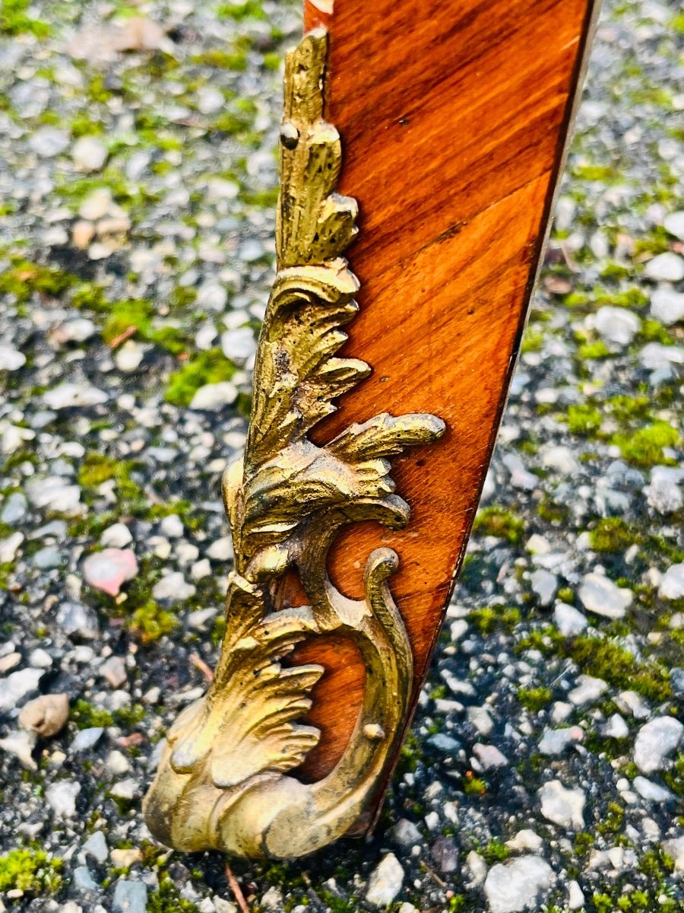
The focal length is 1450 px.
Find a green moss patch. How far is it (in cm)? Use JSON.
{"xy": [197, 376], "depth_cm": 35.6}
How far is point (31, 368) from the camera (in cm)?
35.6
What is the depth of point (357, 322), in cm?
22.6
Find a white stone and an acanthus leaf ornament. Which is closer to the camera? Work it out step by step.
White stone: pixel (73, 396), depth ≈ 35.0 cm
Acanthus leaf ornament: pixel (298, 534), depth ≈ 23.9 cm
Compare the depths: 23.9 < 35.0
Closer: acanthus leaf ornament
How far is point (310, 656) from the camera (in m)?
0.251
